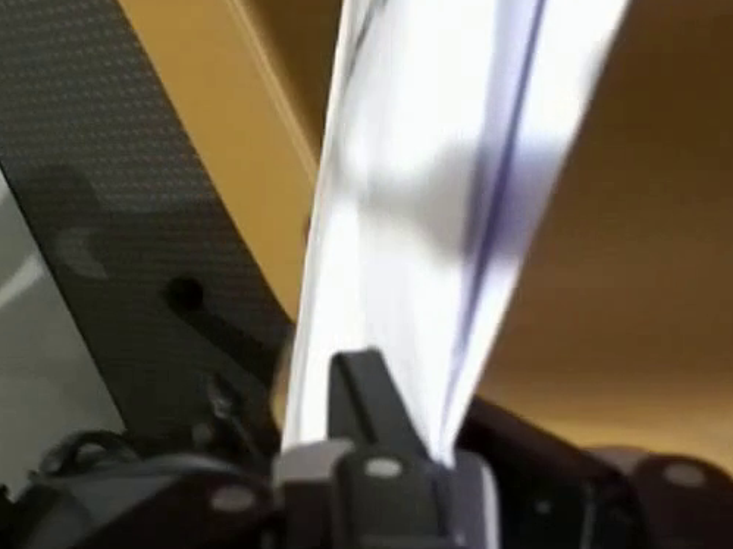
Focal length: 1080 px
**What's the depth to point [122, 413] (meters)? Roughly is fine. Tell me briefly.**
2.3 m or so.

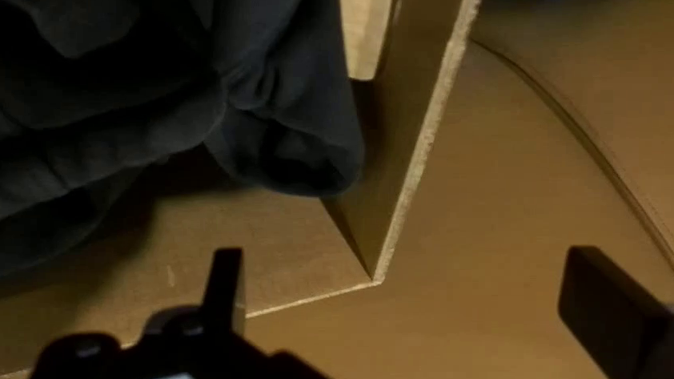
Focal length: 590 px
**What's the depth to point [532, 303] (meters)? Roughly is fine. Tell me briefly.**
0.4 m or so.

